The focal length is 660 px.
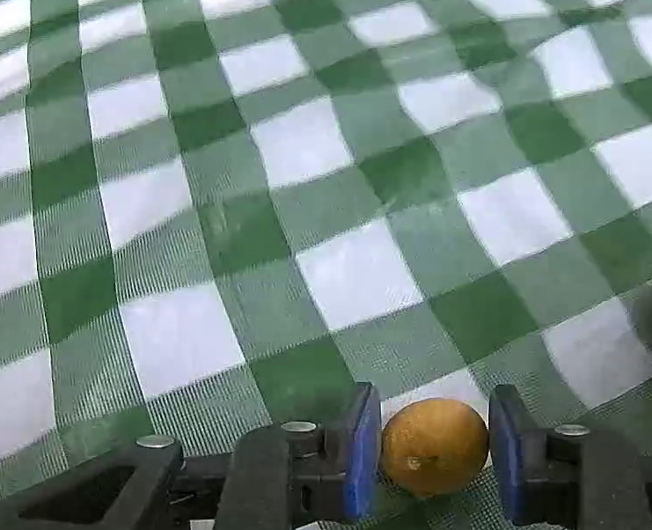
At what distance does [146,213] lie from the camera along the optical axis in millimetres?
223

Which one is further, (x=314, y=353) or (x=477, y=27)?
(x=477, y=27)

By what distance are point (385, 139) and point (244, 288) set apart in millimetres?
78

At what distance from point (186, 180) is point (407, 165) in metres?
0.079

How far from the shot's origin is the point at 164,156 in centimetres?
23.9

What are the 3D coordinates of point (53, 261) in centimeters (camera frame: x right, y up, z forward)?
(-9.6, 0.0, 21.4)

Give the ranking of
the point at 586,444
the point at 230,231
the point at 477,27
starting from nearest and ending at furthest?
the point at 586,444 → the point at 230,231 → the point at 477,27

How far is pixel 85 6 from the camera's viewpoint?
1.013 feet

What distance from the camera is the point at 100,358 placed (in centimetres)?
19.3

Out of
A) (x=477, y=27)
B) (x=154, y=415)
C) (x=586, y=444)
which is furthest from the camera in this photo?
(x=477, y=27)

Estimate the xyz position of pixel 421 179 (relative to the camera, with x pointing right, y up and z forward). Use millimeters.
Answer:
(34, 30, 228)

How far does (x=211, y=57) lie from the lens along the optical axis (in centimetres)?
27.5

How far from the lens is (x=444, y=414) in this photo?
13.7 cm

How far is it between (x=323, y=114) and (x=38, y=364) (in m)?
0.136

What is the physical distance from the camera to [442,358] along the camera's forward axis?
0.195 m

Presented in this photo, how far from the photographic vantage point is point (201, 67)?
0.272m

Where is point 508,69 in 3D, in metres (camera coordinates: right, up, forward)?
(0.074, 0.081, 0.256)

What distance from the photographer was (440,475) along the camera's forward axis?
0.135 meters

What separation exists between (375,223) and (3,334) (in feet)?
0.435

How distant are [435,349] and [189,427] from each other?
77 millimetres

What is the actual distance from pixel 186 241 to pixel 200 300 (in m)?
0.023

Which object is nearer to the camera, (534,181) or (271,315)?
(271,315)
